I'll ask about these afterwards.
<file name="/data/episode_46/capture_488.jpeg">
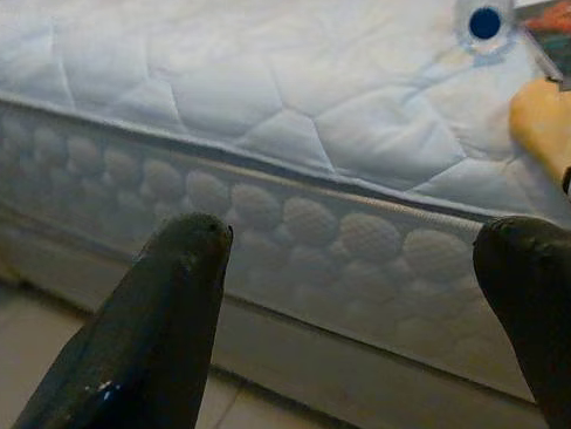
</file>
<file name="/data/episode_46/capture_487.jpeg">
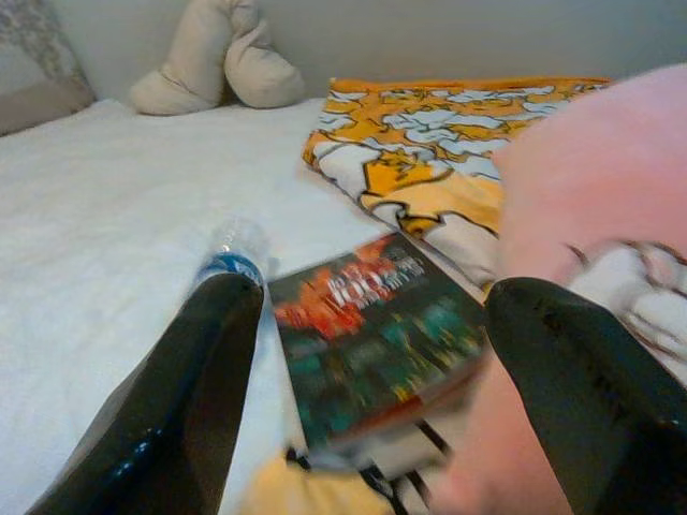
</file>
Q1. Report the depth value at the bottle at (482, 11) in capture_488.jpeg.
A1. 404 mm.

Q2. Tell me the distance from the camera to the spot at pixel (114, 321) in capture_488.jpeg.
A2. 65 mm.

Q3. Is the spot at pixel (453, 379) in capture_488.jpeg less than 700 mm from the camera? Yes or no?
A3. Yes.

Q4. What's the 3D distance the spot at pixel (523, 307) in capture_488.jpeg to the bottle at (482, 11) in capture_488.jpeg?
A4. 401 mm.

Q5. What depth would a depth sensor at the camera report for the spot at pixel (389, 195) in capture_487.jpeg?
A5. 527 mm.

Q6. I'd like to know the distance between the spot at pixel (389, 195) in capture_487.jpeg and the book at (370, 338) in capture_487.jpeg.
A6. 253 mm.

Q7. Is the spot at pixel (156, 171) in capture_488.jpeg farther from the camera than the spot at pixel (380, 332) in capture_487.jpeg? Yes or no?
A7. Yes.

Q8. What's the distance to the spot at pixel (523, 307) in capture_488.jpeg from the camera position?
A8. 82 mm.

